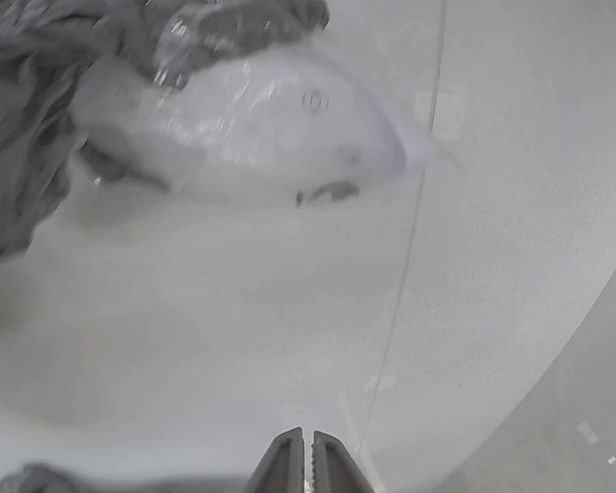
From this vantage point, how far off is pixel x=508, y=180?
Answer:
About 243 mm.
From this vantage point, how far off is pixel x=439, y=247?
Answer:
About 259 mm.
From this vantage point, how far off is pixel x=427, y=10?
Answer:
About 153 mm.
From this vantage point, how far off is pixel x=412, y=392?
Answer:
About 412 mm.
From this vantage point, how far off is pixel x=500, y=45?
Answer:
About 174 mm.
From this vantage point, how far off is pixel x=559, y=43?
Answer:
About 182 mm.
